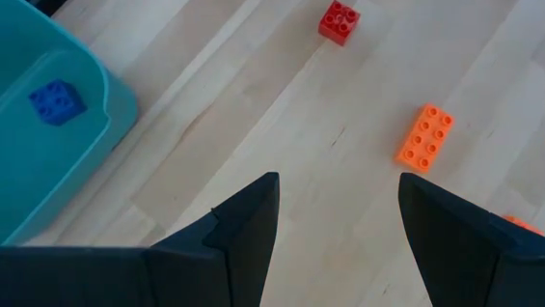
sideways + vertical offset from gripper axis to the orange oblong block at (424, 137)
right 4.1 inches, then down 2.0 inches
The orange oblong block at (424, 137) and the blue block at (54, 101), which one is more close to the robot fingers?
the orange oblong block
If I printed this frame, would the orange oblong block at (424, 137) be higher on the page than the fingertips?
yes
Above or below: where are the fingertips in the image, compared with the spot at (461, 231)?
above
